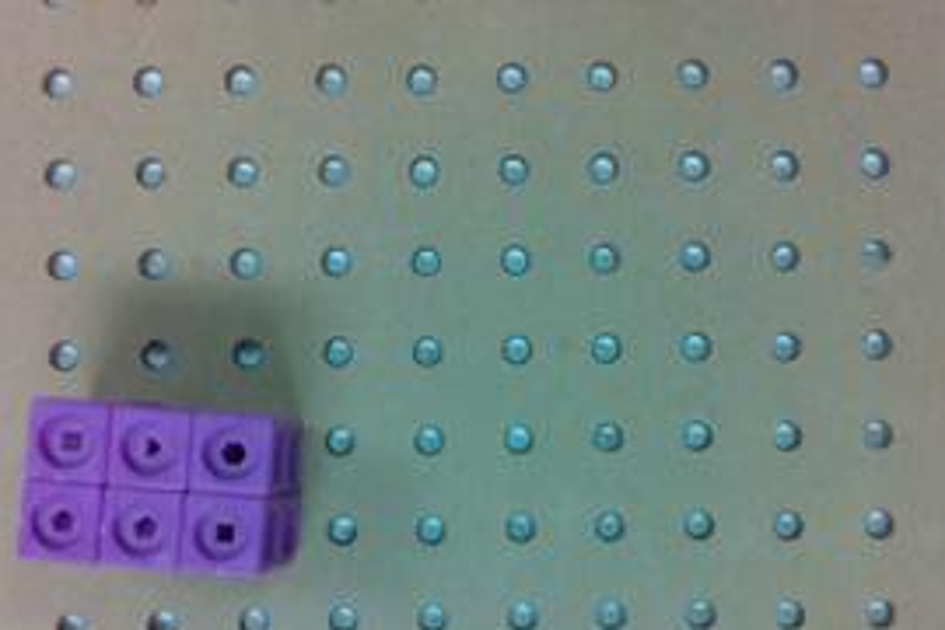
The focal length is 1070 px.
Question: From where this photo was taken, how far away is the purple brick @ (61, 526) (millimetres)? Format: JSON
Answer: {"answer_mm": 272}

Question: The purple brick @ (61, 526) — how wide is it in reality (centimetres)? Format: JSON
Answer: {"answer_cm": 1.8}

